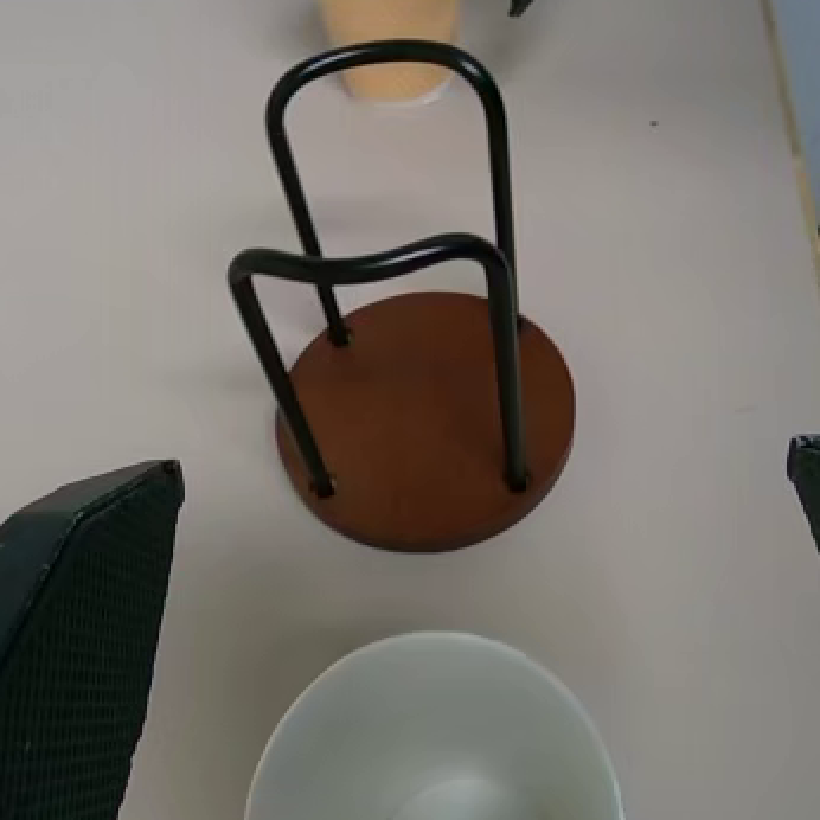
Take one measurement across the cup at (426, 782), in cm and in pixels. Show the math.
Real size: about 7.0 cm
Edges: (254, 782), (615, 782)
Size in pixels = 615 - 254 = 361 px
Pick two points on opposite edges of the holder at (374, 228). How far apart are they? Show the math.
Real size: about 14.9 cm
Edges: (331, 50), (453, 549)
Size in pixels = sqrt((453 - 331)^2 + (549 - 50)^2) = 514 px
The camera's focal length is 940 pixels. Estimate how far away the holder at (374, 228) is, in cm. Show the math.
Depth = focal length * real size / size in pixels = 940 * 14.9 / 514 = 27.2 cm
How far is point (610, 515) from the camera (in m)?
0.287
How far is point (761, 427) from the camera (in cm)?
29.7
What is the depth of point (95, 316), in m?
0.365
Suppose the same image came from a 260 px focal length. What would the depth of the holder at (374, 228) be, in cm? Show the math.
Depth = focal length * real size / size in pixels = 260 * 14.9 / 514 = 7.5 cm
